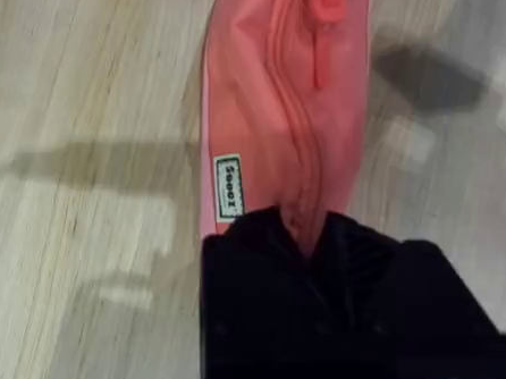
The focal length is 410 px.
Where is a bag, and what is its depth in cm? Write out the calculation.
Pixel: (285, 50)
Edge pixels: (202, 112), (363, 117)
Span in pixels = sqrt((363 - 202)^2 + (117 - 112)^2) = 161 px
Physical span: about 7.8 cm
Depth = focal length * physical span / span in pixels = 410 * 7.8 / 161 = 19.9 cm
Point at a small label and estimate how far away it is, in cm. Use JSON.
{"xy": [227, 163], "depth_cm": 20.3}
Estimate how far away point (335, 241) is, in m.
0.164
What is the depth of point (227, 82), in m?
0.193
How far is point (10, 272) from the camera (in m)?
0.253
